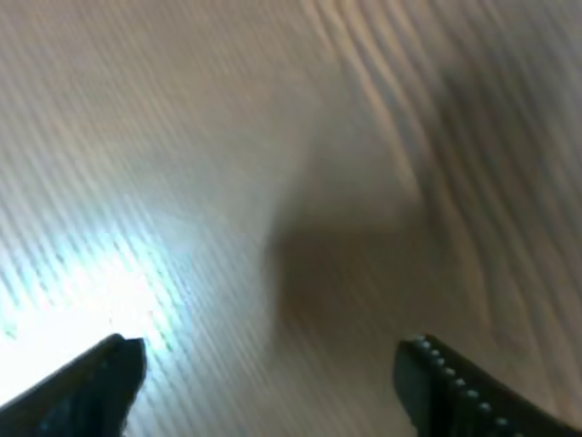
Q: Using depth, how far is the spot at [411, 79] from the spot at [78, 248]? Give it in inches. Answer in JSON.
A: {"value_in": 6.7}
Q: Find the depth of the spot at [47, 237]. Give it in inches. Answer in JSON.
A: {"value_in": 6.7}
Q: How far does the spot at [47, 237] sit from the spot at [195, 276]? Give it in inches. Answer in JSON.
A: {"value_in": 2.7}
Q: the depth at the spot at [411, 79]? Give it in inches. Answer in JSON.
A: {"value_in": 7.2}
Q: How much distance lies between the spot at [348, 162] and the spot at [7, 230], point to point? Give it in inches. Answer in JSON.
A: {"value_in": 6.1}
